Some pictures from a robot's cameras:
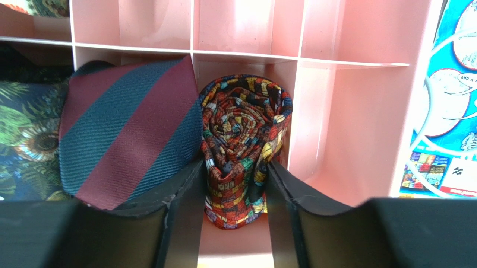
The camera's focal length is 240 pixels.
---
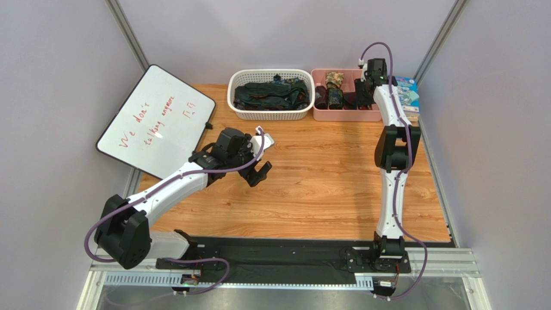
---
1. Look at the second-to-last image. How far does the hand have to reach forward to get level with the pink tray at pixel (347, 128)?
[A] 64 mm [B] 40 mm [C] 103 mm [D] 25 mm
B
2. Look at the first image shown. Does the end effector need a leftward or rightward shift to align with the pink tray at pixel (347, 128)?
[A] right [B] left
A
